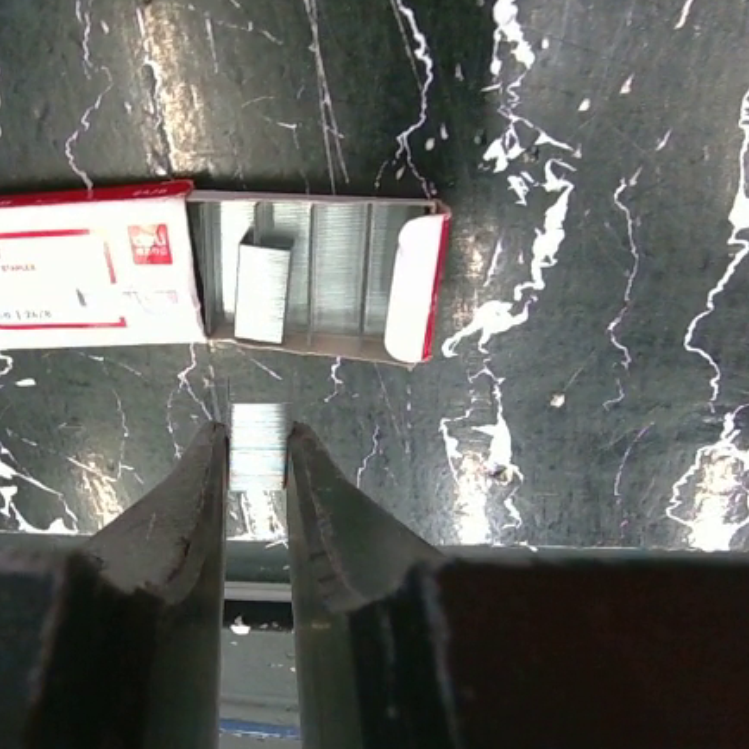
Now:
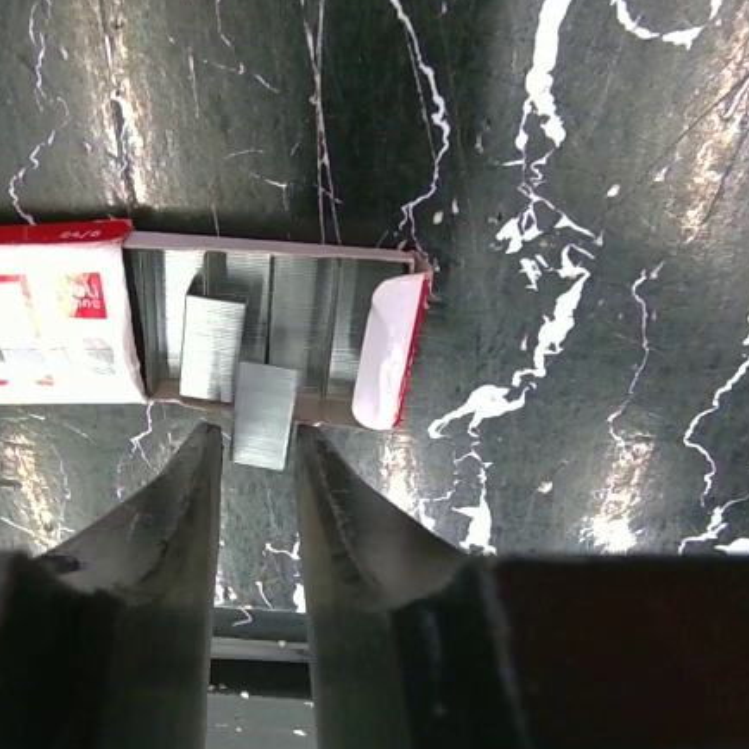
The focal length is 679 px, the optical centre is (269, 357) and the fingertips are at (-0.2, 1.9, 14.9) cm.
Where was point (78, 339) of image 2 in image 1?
[148, 283]
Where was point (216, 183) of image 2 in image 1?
[236, 129]
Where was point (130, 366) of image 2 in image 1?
[192, 307]
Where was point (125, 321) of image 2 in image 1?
[187, 266]
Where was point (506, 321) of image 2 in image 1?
[502, 237]
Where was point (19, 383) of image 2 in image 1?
[97, 326]
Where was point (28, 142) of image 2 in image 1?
[79, 107]
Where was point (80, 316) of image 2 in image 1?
[150, 263]
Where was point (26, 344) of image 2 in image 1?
[104, 289]
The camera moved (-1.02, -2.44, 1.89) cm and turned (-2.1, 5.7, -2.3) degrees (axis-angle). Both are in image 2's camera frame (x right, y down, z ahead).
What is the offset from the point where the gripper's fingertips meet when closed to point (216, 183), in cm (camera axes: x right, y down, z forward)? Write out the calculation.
Match in image 1: (236, 129)
Lens distortion: small
Corrected for the turn = (236, 129) rotated by (2.1, -5.7, 2.3) degrees = (177, 96)
Parallax in y = 96 - 183 = -87 px
Pixels from centre = 96 - 357 = -261 px
Depth = (focal length * move down - pixels from centre * move ahead) / parallax = (679 * (-2.44) - (-261) * 1.89) / (-87) = (-1656.76 - (-493.29)) / (-87) = -1163.47 / (-87) = 13.4 cm
Right of the camera = (x - centre x) * depth / focal length = (216 - 269) * 13.4 / 679 = -1.0 cm
Down from the camera = (y - centre y) * depth / focal length = (183 - 357) * 13.4 / 679 = -3.4 cm
Offset = (right, down, depth) - fingertips = (-1.0, -3.4, 13.4) - (-0.2, 1.9, 14.9) = (-0.8, -5.3, -1.5) cm
Would closing now pinch that exact spot? no
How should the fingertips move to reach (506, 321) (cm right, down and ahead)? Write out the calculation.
Match in image 1: (502, 237)
Lens distortion: small
Corrected for the turn = (502, 237) rotated by (2.1, -5.7, 2.3) degrees = (435, 223)
Parallax in y = 223 - 321 = -98 px
Pixels from centre = 223 - 357 = -134 px
Depth = (focal length * move down - pixels from centre * move ahead) / parallax = (679 * (-2.44) - (-134) * 1.89) / (-98) = (-1656.76 - (-253.26)) / (-98) = -1403.5 / (-98) = 14.3 cm
Right of the camera = (x - centre x) * depth / focal length = (506 - 269) * 14.3 / 679 = 5.0 cm
Down from the camera = (y - centre y) * depth / focal length = (321 - 357) * 14.3 / 679 = -0.8 cm
Offset = (right, down, depth) - fingertips = (5.0, -0.8, 14.3) - (-0.2, 1.9, 14.9) = (5.2, -2.7, -0.6) cm
Would closing now pinch that exact spot? no
